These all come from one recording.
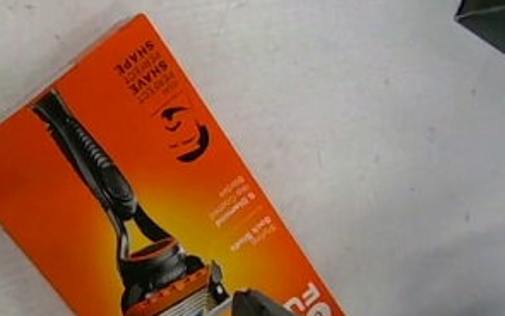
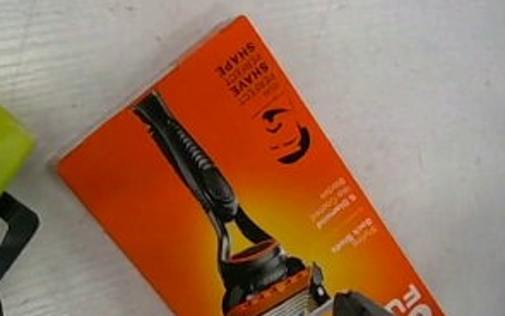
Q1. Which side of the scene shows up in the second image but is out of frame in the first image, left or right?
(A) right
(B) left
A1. (B) left

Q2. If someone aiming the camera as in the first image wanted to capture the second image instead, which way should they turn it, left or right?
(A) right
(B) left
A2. (B) left

